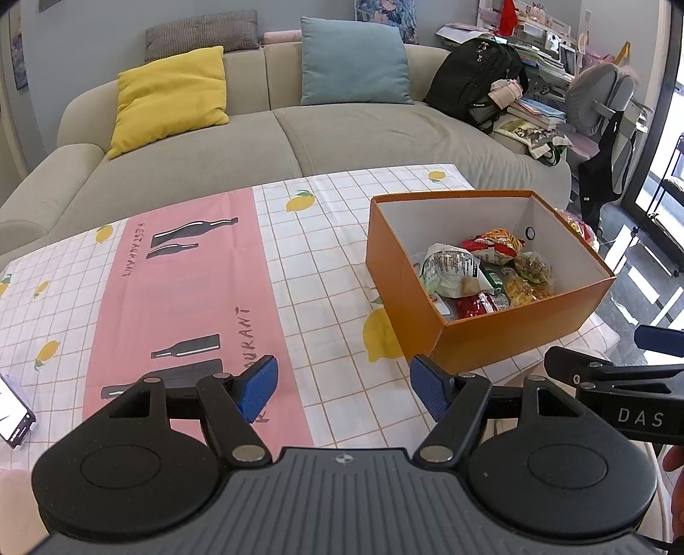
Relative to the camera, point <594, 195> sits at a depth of 1060 millimeters.
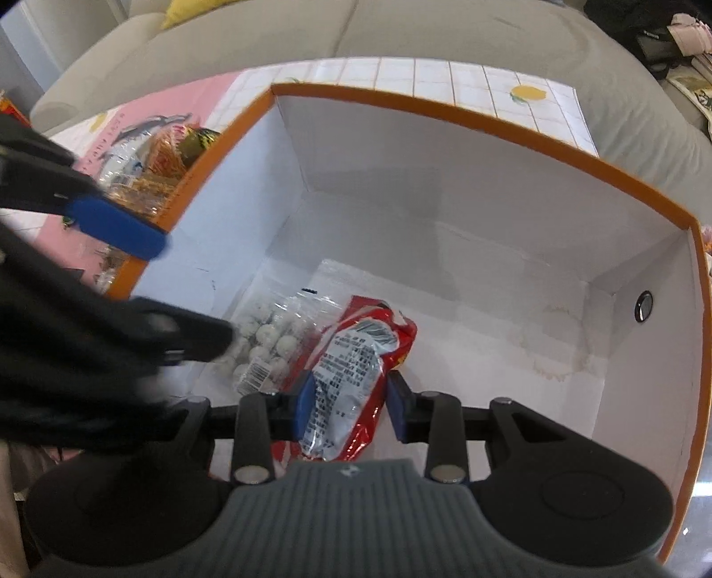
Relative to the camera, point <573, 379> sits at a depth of 203 millimeters.
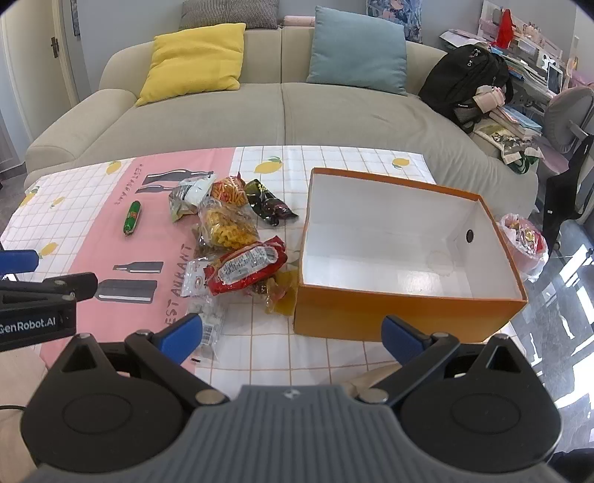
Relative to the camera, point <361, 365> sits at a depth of 334 millimeters.
